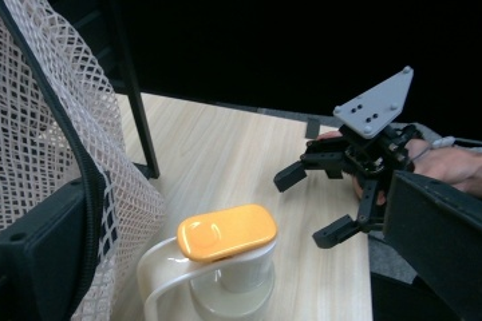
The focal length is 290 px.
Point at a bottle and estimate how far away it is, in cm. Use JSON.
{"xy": [221, 257], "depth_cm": 15.2}
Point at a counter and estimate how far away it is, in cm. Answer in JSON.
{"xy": [224, 154], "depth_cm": 43.3}
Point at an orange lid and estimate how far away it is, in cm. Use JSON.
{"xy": [226, 232], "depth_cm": 15.2}
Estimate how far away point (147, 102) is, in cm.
51.5
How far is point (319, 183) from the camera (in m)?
0.399
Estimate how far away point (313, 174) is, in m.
0.410
